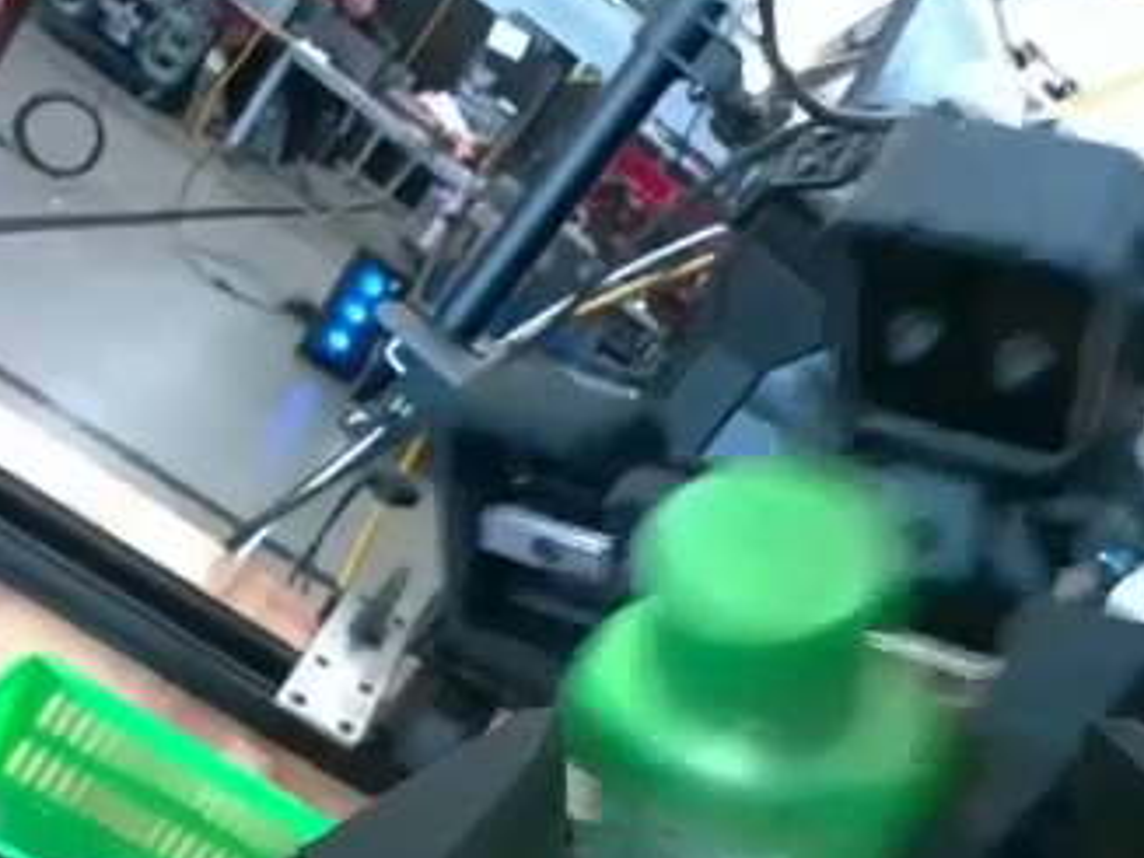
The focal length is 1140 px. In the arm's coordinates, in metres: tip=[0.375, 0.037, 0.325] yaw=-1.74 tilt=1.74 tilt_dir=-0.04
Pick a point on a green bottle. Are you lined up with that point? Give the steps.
Green bottle: at (757, 733)
Going straight down, the gripper lands: below the image
Error right in the image: about -0.006 m
Error up in the image: about 0.006 m
Image right, in the arm's axes = (cos(yaw), sin(yaw)) = (cos(-1.74), sin(-1.74)) = (-0.168, -0.986)
Image up, in the arm's axes = (-sin(yaw), cos(yaw)) = (0.986, -0.168)
Move = error right * image right + error up * image up = -0.006 * (-0.168, -0.986) + 0.006 * (0.986, -0.168) = (0.007, 0.005) m
New position = tip + move = (0.375, 0.037) + (0.007, 0.005) = (0.382, 0.042) m
Distance to move = sqrt(0.007^2 + 0.005^2) = 0.009 m
Lined up (within 0.02 m)? 0.009 < 0.02, so yes
